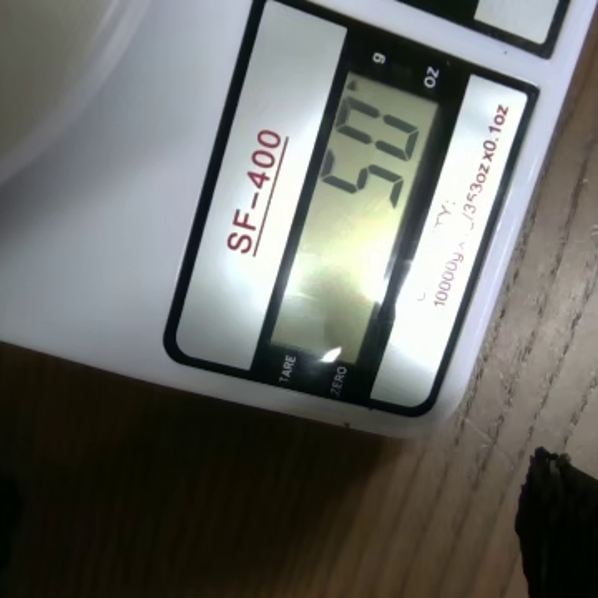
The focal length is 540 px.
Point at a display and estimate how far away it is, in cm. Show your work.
Position in the image: (382, 123)
Endpoints: (316, 355), (393, 88)
Apparent size = √((393 - 316)² + (355 - 88)²) = 278 px
Real size ≈ 5.2 cm
Distance = focal length · real size / apparent size = 540 · 5.2 / 278 = 10.1 cm
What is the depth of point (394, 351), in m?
0.11
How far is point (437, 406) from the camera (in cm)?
11.0
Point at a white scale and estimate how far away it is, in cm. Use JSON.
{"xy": [243, 248], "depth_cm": 9.9}
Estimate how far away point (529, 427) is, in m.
0.13
